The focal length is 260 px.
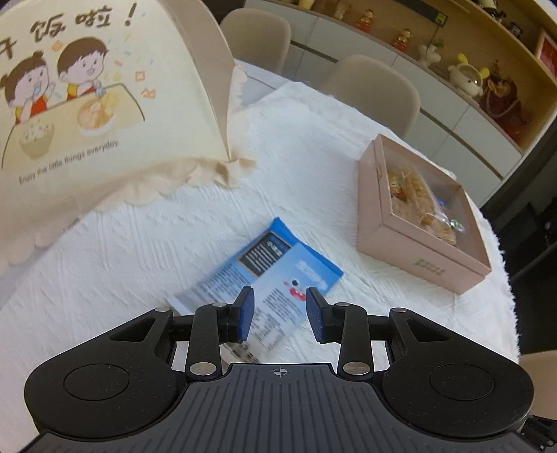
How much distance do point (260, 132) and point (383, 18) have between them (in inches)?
49.95

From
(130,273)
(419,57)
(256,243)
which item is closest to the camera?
(130,273)

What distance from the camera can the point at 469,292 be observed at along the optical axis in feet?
1.079

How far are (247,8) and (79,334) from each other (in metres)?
1.382

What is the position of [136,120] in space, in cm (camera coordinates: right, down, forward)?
(-14.7, -11.5, 22.4)

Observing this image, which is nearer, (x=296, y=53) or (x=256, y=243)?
(x=256, y=243)

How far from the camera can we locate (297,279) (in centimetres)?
23.5

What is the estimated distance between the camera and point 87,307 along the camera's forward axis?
0.557 ft

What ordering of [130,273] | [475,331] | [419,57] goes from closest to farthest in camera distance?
[130,273], [475,331], [419,57]

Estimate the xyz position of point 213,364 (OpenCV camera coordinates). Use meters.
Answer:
(-0.018, 0.036, 0.063)

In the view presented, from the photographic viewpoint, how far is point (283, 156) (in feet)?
1.201

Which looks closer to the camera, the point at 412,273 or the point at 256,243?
the point at 256,243

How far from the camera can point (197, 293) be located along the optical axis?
7.79 inches

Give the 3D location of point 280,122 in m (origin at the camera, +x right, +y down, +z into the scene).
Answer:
(0.003, -0.186, 0.420)

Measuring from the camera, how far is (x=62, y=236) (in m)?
0.191

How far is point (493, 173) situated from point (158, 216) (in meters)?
1.493

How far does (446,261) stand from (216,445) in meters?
0.327

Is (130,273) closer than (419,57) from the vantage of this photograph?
Yes

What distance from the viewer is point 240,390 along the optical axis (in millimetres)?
53

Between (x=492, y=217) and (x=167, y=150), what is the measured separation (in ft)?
10.214

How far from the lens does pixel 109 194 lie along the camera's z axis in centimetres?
23.3

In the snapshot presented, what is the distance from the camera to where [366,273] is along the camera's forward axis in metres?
0.286

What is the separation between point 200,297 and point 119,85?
0.222 metres
